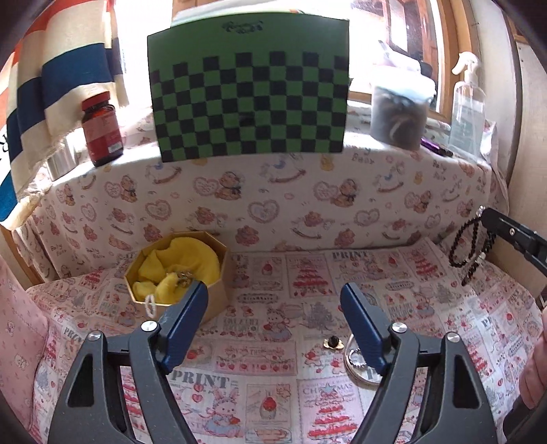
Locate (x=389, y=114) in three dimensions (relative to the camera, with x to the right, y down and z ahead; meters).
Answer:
(0.147, -0.142, 0.204)

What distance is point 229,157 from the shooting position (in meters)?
0.199

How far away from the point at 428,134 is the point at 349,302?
0.376 metres

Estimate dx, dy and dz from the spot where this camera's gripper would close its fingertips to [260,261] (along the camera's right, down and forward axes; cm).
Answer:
(-1.5, 0.9, 14.0)

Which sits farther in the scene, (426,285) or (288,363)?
(426,285)

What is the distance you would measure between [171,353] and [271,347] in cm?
13.4

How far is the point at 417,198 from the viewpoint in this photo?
24.0 cm

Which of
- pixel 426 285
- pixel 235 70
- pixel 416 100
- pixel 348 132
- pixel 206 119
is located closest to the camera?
pixel 235 70

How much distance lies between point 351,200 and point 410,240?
0.484 ft

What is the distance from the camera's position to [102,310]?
0.187 metres

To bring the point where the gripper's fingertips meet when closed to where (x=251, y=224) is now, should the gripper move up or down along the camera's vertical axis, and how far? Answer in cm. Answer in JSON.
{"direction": "up", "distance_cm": 3.9}

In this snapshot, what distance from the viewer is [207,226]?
0.253m

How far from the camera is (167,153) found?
17.1 centimetres

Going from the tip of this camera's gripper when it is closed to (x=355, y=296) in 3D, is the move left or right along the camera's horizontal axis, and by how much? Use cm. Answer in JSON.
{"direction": "right", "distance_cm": 4.2}

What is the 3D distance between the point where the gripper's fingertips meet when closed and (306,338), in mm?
91

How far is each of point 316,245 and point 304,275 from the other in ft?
0.172

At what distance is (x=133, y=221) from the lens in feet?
0.793

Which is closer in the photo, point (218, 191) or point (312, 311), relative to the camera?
point (312, 311)

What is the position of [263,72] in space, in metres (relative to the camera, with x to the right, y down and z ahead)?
(-0.007, -0.123, 0.132)

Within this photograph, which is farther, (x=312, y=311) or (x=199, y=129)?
(x=312, y=311)

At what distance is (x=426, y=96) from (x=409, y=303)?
0.255 meters

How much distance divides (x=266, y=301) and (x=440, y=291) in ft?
0.742

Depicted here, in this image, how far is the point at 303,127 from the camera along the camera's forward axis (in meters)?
0.165

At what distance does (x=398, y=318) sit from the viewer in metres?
0.182

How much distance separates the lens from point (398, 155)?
0.204m

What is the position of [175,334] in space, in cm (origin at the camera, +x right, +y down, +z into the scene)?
(-3.7, 4.1, 6.7)

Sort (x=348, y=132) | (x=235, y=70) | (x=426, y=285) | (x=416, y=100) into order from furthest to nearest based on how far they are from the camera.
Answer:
1. (x=348, y=132)
2. (x=426, y=285)
3. (x=416, y=100)
4. (x=235, y=70)
